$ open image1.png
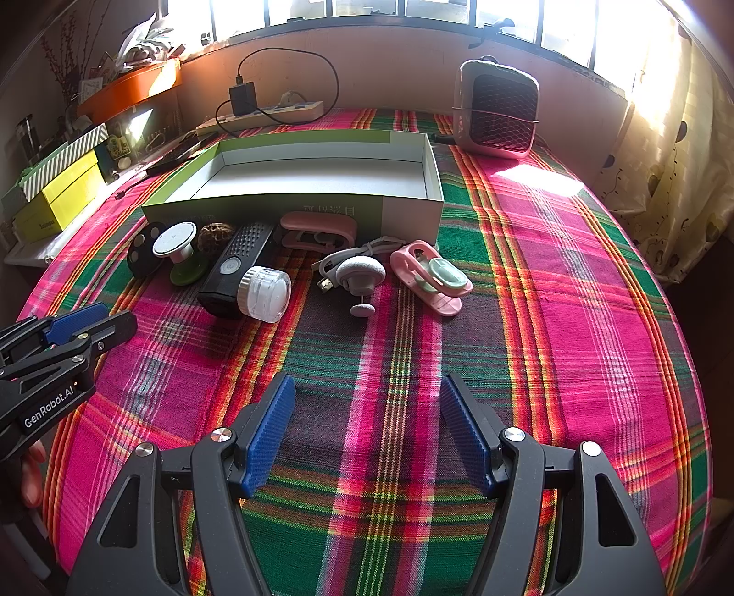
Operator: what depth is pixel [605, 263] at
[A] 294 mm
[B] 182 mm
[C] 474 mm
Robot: [B]
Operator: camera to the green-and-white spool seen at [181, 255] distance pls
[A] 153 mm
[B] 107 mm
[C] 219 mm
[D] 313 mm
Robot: [A]
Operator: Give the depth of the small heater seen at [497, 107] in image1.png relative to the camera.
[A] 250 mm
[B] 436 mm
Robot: [A]
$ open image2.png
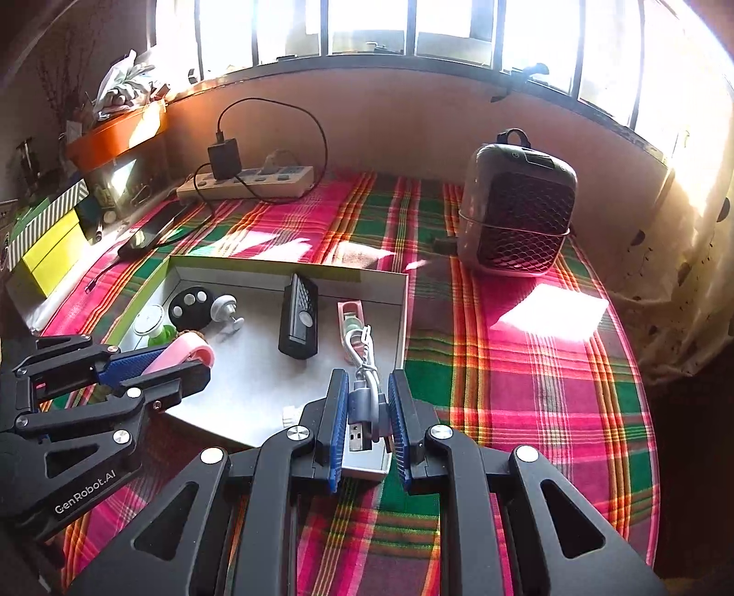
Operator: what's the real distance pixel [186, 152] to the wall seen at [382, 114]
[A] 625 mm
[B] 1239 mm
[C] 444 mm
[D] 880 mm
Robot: [C]
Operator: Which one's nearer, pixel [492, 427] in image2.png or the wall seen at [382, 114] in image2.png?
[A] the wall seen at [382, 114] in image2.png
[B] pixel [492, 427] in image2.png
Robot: [B]
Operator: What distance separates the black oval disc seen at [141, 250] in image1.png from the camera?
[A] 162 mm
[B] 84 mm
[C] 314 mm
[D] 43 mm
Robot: [A]
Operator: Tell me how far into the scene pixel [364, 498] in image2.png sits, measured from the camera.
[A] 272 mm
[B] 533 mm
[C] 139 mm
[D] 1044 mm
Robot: [C]
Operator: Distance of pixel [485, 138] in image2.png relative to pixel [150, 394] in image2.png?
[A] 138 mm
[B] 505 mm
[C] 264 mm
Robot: [B]
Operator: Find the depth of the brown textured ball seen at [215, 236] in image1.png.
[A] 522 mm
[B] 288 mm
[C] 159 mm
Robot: [C]
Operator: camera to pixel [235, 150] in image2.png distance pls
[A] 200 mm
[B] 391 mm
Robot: [B]
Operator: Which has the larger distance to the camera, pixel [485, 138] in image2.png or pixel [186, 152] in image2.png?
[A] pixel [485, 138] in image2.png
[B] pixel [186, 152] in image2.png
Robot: [B]
